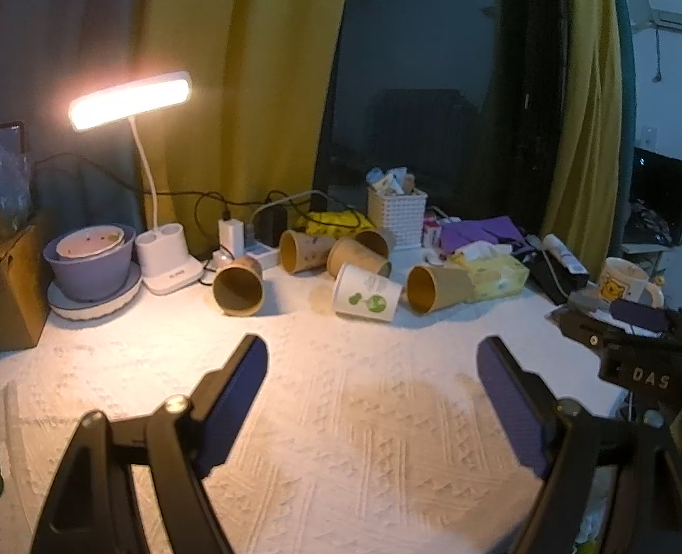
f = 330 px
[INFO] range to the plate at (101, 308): 36.0 cm
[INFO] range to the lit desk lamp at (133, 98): 26.6 cm
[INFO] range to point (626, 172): 77.6 cm
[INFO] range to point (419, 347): 38.7 cm
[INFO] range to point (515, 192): 102.6 cm
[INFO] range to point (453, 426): 27.7 cm
